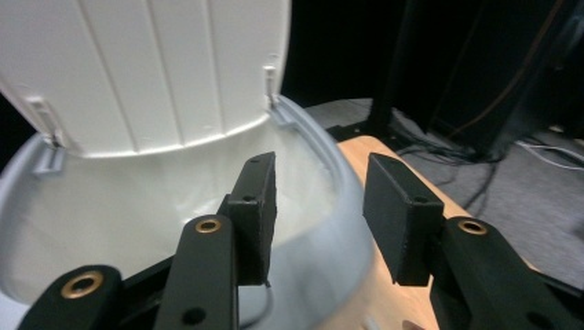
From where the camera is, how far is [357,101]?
1.710 meters

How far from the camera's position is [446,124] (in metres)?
1.483

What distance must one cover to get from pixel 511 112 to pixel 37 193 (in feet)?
5.204

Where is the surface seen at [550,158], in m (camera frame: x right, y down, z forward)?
(1.377, -0.030, 1.581)

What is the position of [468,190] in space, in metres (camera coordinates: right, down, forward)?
(0.829, 0.122, 1.391)

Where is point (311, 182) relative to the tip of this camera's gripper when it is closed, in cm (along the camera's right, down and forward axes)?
(0.6, 0.6, 10.8)

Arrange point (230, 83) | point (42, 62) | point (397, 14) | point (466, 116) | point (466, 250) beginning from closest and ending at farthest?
point (466, 250) → point (42, 62) → point (230, 83) → point (397, 14) → point (466, 116)

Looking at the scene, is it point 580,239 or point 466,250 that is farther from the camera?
point 580,239

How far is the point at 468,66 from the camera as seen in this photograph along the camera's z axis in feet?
4.166

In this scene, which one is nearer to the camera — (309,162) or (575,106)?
(309,162)

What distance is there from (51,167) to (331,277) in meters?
0.172

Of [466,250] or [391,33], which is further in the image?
[391,33]

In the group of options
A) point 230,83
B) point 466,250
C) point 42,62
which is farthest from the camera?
point 230,83

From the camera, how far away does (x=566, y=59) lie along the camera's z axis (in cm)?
122.4

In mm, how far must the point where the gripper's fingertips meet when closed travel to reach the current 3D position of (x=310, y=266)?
39

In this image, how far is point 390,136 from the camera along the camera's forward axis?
5.377 feet

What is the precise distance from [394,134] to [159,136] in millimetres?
1552

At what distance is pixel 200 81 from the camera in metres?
0.205

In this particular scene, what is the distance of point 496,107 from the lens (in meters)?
1.315

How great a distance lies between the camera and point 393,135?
1.628 m

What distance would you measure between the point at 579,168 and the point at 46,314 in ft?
6.990

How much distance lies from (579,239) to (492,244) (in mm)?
1607

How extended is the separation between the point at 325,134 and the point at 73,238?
18.3 cm

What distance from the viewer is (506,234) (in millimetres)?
1203

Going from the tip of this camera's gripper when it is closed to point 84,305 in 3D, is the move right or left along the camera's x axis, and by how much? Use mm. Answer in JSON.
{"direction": "left", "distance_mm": 44}

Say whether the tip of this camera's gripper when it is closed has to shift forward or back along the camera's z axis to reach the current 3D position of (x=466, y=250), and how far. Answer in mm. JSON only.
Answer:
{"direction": "back", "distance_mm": 52}

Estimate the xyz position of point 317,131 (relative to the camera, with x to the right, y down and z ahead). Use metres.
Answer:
(0.018, -0.022, 0.203)
